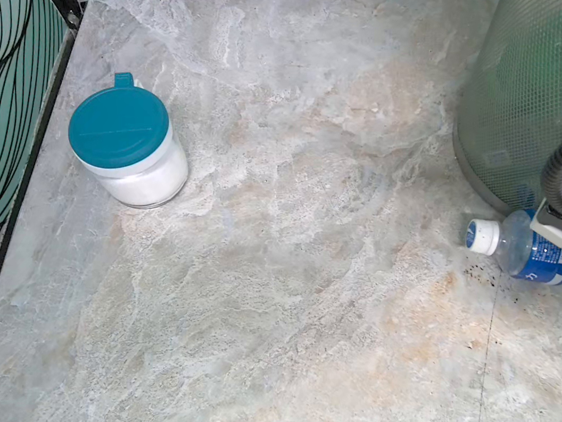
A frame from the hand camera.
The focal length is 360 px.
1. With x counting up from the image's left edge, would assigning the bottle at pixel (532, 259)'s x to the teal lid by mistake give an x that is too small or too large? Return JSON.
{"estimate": "too large"}
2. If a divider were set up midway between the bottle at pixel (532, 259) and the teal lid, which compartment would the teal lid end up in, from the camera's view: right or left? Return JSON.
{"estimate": "left"}
